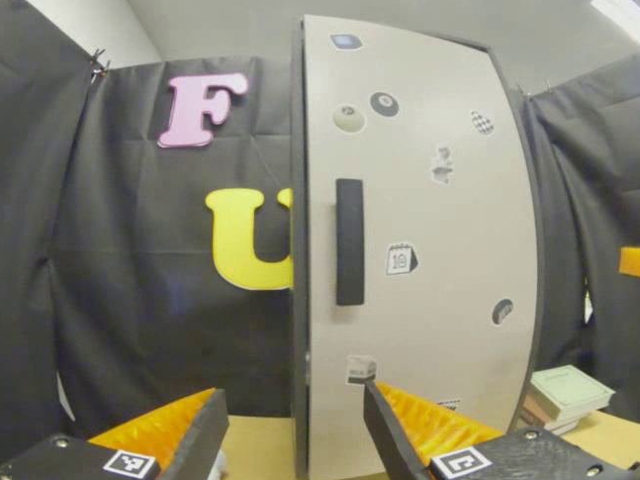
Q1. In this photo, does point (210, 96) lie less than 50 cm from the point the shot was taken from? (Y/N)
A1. N

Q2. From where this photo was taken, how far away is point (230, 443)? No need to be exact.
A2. 64 cm

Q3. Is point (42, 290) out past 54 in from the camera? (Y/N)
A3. N

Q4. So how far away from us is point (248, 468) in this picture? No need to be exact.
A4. 53 cm

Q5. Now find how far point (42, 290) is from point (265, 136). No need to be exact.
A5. 95 cm

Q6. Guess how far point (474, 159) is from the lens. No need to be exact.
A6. 43 cm

